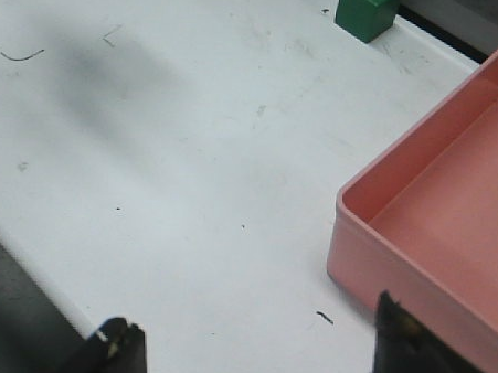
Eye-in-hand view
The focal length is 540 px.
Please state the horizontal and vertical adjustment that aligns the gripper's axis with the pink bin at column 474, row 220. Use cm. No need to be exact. Right by 19 centimetres; down by 11 centimetres.
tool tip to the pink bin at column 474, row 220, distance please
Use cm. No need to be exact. ~41 centimetres.
